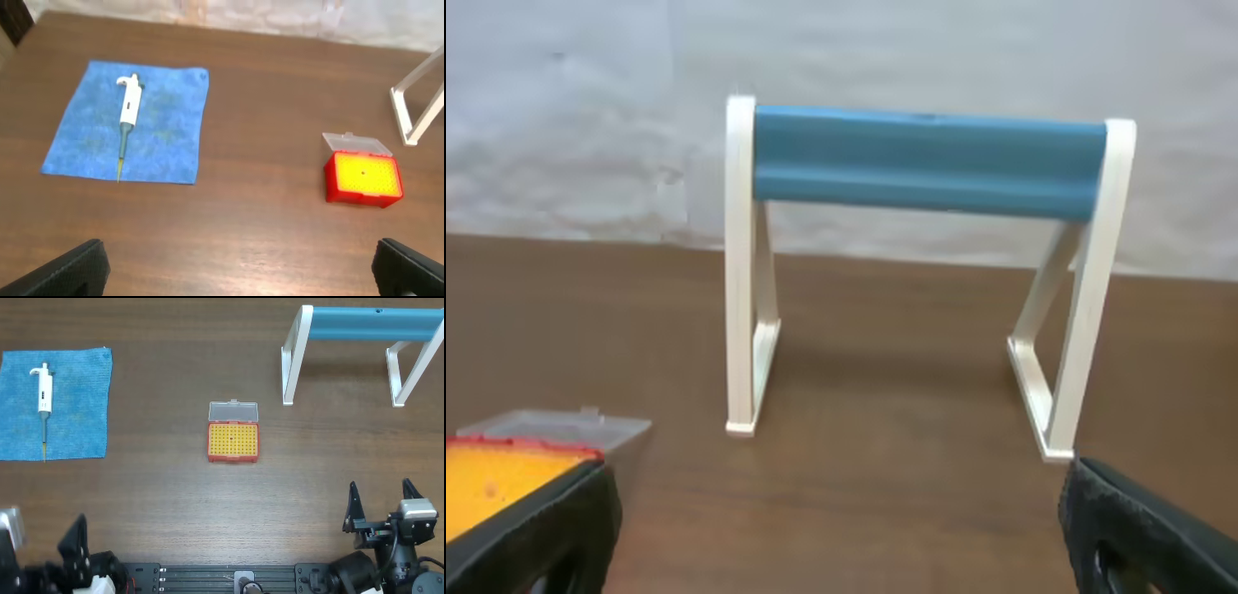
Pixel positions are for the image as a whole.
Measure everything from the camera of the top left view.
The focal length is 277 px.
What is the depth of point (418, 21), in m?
0.73
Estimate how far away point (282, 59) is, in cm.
73.8
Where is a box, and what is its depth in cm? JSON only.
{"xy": [363, 177], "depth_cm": 50.2}
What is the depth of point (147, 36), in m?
0.74
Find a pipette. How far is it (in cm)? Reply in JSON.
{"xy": [127, 107], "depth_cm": 59.1}
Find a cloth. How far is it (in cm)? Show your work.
Location: (167, 128)
Edge pixels: (62, 117), (201, 127)
Span in pixels = √((201 - 62)² + (127 - 117)²) = 139 px
Actual span ≈ 30.0 cm
Distance from the camera = focal length · actual span / span in pixels = 277 · 30.0 / 139 = 59.8 cm
